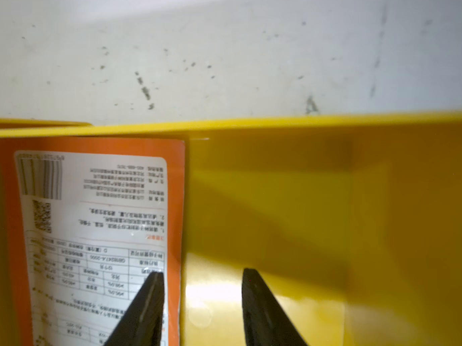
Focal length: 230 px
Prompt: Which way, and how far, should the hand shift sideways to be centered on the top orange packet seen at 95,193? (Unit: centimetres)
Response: Left 5.8 cm

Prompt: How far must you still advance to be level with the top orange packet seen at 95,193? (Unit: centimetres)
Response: 3.7 cm

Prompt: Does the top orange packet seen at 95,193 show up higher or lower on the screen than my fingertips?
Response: Higher

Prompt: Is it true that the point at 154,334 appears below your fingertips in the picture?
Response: Yes

